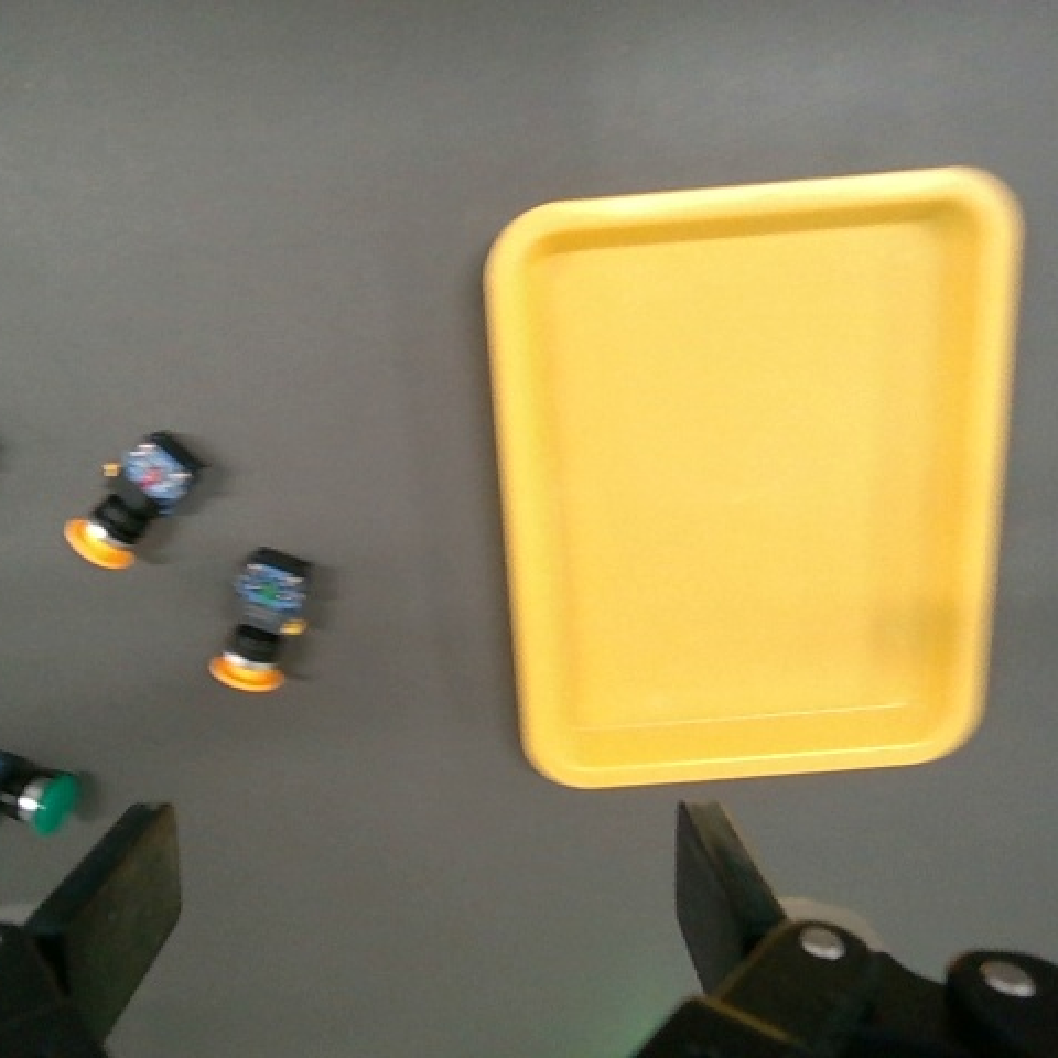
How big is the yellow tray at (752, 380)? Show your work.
Actual size ≈ 33.2 cm
Edges: (746, 188), (793, 773)
Apparent size = √((793 - 746)² + (773 - 188)²) = 587 px
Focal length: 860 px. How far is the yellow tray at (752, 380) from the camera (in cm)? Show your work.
Distance from the camera = focal length × actual size / apparent size = 860 × 33.2 / 587 = 48.6 cm
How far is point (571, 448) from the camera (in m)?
0.481
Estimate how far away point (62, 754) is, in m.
0.552
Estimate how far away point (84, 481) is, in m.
0.500
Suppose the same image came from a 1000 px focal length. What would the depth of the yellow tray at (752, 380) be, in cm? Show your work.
Distance from the camera = focal length × actual size / apparent size = 1000 × 33.2 / 587 = 56.6 cm
